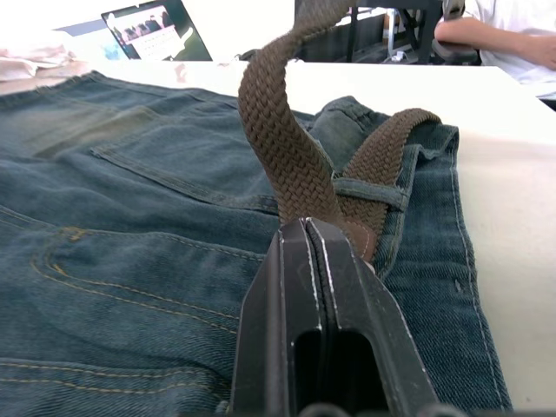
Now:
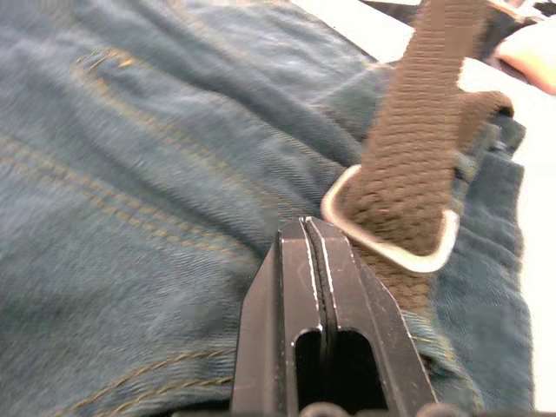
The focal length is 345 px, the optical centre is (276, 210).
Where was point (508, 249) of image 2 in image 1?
[457, 262]
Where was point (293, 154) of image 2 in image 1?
[230, 261]
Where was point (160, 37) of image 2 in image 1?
[102, 197]
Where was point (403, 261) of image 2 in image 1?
hidden
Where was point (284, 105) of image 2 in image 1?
[216, 215]
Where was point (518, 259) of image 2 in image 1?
[468, 268]
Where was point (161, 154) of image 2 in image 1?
[114, 315]
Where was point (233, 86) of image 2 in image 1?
[169, 216]
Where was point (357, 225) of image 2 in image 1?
hidden
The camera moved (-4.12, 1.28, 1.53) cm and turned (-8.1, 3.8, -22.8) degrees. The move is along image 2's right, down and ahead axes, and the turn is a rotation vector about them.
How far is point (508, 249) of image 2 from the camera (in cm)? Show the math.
Match in image 1: (457, 262)
Lens distortion: small
Corrected for the turn = (457, 262) rotated by (8.1, -3.8, 22.8) degrees = (403, 271)
Disparity in x = 403 - 508 = -105 px
Pixels from centre = 403 - 276 = 127 px
Depth = (focal length * move right - pixels from centre * move ahead) / disparity = (345 * (-4.12) - 127 * 1.53) / (-105) = (-1421.4 - 194.31) / (-105) = -1615.71 / (-105) = 15.4 cm
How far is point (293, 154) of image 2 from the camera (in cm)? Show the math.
Match in image 1: (230, 261)
Lens distortion: small
Corrected for the turn = (230, 261) rotated by (8.1, -3.8, 22.8) degrees = (201, 187)
Disparity in x = 201 - 293 = -92 px
Pixels from centre = 201 - 276 = -75 px
Depth = (focal length * move right - pixels from centre * move ahead) / disparity = (345 * (-4.12) - (-75) * 1.53) / (-92) = (-1421.4 - (-114.75)) / (-92) = -1306.65 / (-92) = 14.2 cm
